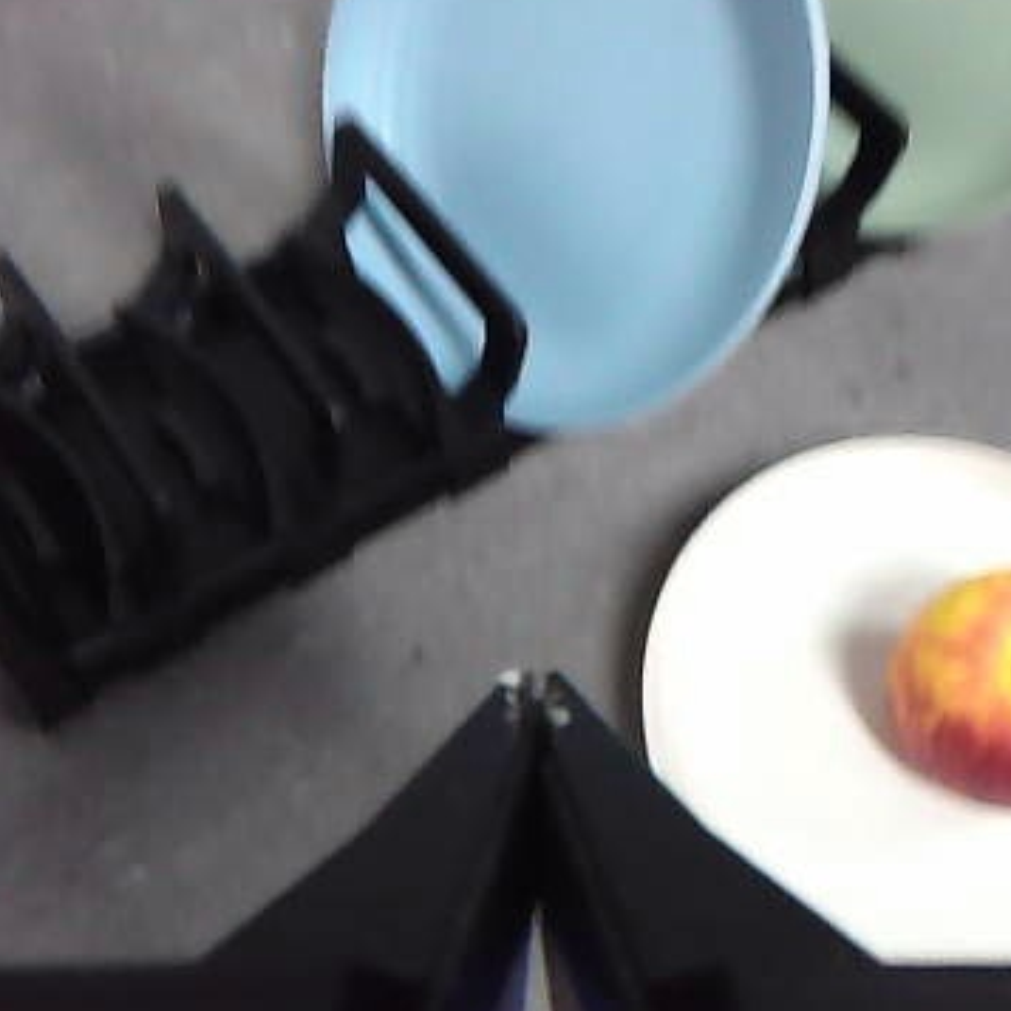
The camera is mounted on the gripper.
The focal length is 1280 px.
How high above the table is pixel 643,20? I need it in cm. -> 12 cm.
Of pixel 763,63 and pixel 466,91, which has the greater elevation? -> Pixel 763,63.
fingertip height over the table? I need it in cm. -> 26 cm.
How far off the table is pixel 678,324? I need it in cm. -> 8 cm.
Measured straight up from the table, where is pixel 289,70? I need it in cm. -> 0 cm.
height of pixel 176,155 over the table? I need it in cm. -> 0 cm.
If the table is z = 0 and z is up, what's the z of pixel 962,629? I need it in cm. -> 6 cm.
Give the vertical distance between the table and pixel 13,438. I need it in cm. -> 2 cm.
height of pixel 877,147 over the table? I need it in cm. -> 7 cm.
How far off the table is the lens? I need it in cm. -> 39 cm.
